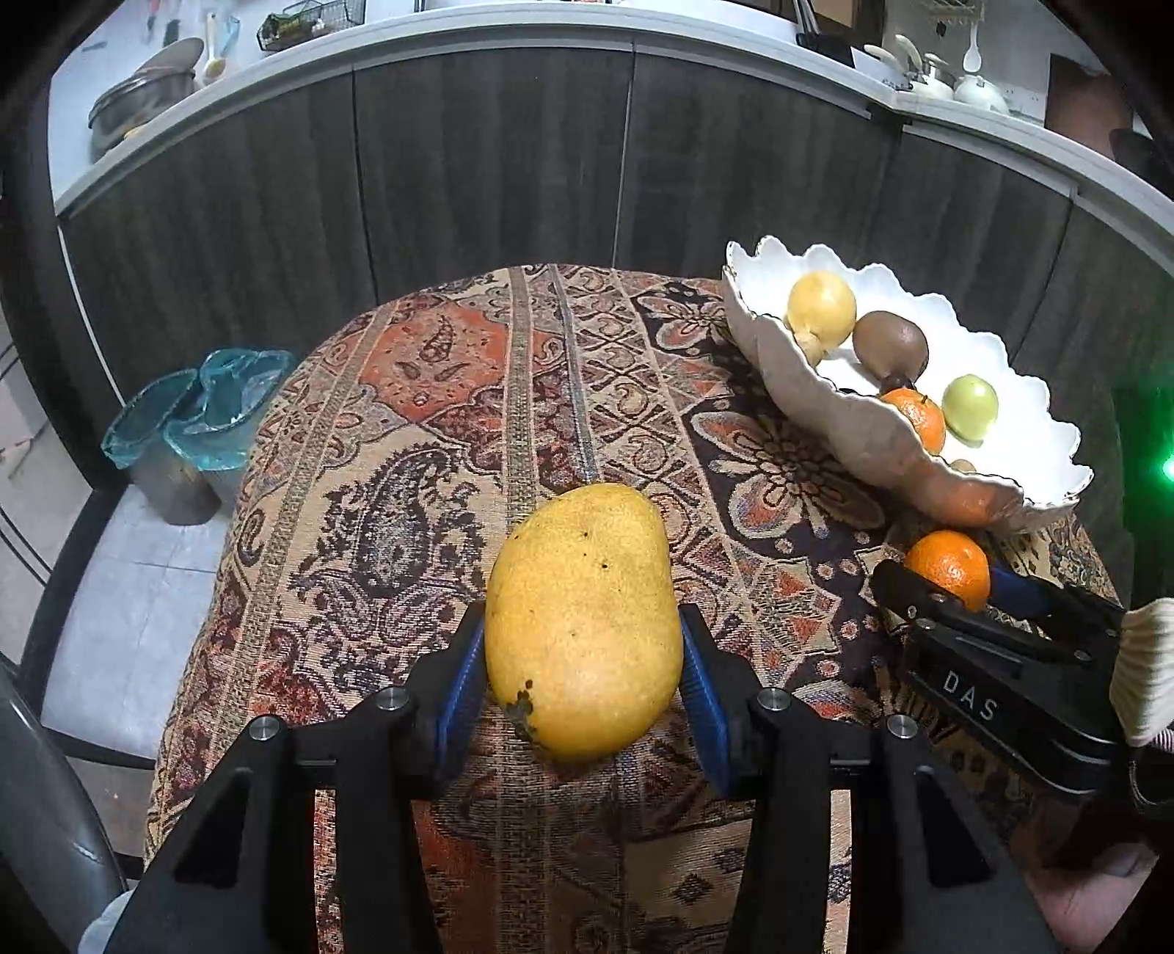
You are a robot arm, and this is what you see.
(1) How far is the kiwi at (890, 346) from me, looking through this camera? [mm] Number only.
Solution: 241
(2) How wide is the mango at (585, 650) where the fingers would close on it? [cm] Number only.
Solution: 4.4
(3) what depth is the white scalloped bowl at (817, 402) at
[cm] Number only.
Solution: 17.4
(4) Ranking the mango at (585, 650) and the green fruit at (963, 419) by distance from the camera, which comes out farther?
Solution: green fruit
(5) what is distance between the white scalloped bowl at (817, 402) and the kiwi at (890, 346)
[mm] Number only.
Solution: 140
